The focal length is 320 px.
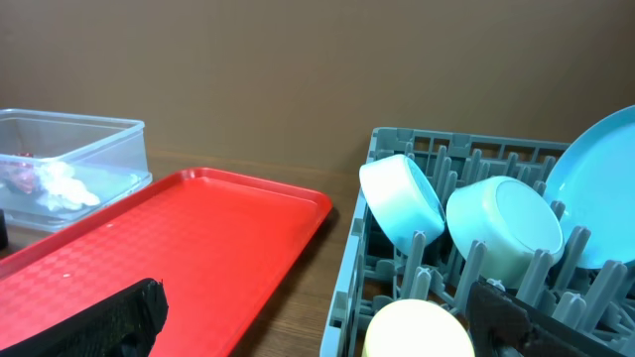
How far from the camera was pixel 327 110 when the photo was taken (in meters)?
0.598

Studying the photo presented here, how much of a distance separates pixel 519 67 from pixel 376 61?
221mm

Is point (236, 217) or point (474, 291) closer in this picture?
point (474, 291)

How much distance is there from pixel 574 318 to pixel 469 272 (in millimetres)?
80

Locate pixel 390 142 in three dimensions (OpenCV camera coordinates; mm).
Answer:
(137, -64, 579)

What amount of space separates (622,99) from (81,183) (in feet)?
2.649

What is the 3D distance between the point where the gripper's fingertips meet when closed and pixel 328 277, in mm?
288

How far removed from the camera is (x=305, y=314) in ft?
1.056

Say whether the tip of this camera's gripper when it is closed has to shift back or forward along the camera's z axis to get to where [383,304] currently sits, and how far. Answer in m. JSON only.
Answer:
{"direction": "forward", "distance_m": 0.211}

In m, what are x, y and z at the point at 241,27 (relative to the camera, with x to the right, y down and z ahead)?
(-0.130, -0.269, 0.573)

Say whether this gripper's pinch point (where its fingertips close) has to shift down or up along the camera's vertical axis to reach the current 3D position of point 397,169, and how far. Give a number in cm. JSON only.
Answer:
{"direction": "up", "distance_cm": 4.4}

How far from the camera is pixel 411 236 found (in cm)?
32.2

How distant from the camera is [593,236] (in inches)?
13.78

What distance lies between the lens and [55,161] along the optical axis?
40.1 centimetres

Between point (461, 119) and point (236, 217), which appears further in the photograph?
point (461, 119)

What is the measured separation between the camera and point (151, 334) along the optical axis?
3.47 inches

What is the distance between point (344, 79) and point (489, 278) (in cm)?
39.2

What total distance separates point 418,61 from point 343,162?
0.222 metres

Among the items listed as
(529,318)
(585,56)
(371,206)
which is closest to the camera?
(529,318)

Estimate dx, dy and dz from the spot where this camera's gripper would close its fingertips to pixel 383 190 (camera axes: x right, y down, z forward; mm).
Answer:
(70, -22, 231)

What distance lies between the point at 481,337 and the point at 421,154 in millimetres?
517

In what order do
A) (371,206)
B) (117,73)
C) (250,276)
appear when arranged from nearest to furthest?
(371,206)
(250,276)
(117,73)

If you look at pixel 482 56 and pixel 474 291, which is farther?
pixel 482 56

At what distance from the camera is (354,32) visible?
1.746 feet

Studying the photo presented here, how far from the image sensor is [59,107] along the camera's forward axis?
29.58 inches

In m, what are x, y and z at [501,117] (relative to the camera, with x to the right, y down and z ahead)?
(0.313, -0.101, 0.534)

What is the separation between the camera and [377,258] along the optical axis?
14.87 inches
